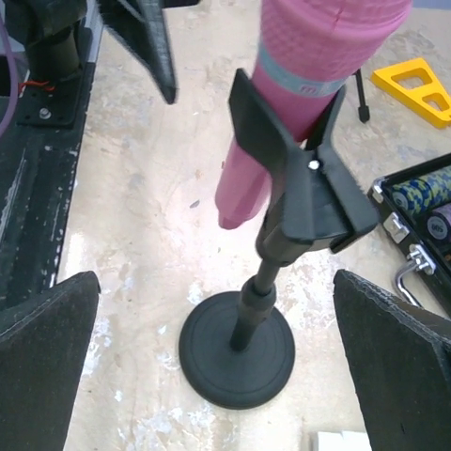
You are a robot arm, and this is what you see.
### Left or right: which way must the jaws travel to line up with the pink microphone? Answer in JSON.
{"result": "right"}

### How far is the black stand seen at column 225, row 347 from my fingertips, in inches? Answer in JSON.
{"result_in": 9.6}

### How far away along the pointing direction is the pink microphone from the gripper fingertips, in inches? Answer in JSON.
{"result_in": 1.5}

